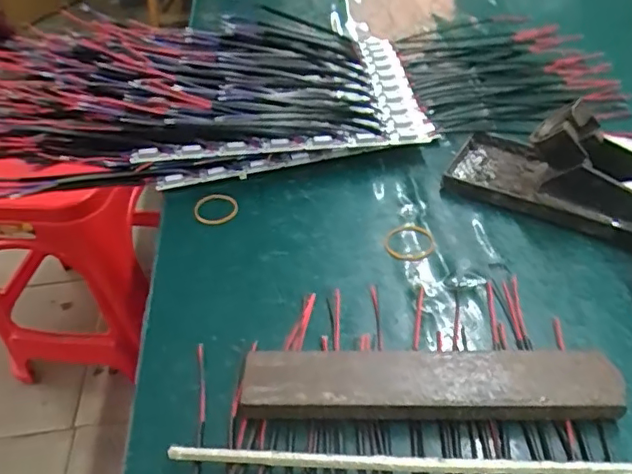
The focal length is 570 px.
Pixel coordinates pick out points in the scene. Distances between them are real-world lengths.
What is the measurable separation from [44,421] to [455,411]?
985mm

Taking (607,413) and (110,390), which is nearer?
(607,413)

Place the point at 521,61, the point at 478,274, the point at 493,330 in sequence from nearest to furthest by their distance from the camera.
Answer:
the point at 493,330 → the point at 478,274 → the point at 521,61

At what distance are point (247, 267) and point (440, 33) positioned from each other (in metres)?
0.362

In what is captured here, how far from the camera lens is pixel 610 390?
11.70 inches

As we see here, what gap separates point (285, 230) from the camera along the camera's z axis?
427mm

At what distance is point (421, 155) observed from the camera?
485 mm

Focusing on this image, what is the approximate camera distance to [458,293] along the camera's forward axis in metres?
0.373

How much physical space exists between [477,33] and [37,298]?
1091 mm

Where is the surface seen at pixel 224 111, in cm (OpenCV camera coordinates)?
(-7.2, -9.9, 45.2)

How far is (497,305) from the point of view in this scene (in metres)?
0.365

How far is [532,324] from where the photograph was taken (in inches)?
13.95

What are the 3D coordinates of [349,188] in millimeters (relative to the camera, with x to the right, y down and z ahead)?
(27, -39, 464)

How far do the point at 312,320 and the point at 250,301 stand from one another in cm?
4.4

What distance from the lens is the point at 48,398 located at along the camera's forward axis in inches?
43.69

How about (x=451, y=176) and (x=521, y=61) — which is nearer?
(x=451, y=176)

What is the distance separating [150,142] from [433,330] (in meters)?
0.263

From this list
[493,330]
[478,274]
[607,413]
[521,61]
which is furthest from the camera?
[521,61]

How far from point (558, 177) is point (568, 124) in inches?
1.53

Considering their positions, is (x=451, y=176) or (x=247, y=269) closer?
(x=247, y=269)

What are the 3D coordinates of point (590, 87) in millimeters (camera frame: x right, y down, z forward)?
(253, -138, 529)

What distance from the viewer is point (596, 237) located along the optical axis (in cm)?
40.1

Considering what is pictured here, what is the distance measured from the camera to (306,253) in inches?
16.17
